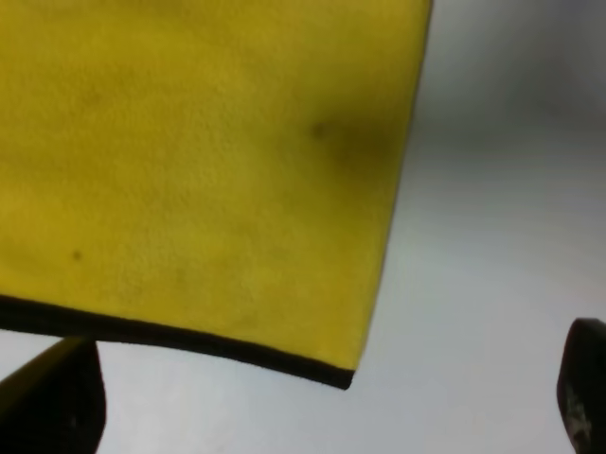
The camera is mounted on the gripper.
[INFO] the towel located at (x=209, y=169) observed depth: 25 cm.
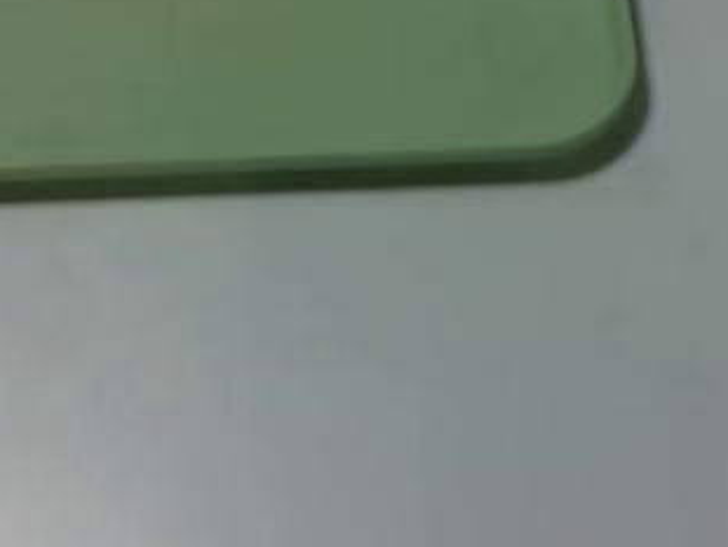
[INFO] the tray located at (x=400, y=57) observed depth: 44 cm.
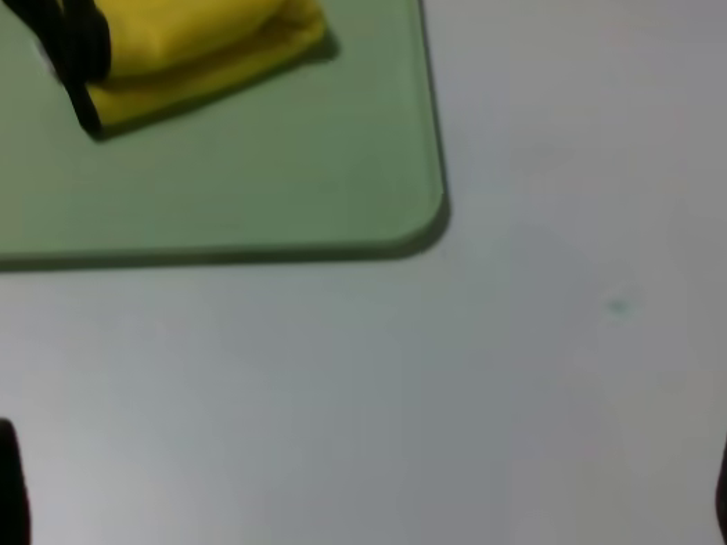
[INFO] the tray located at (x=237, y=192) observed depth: 44 cm.
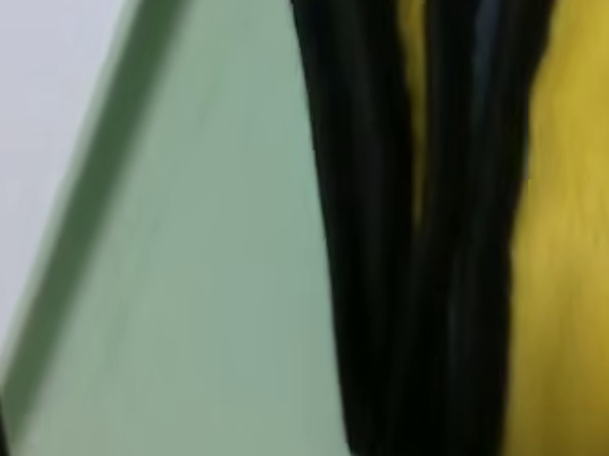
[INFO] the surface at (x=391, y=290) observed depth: 21 cm.
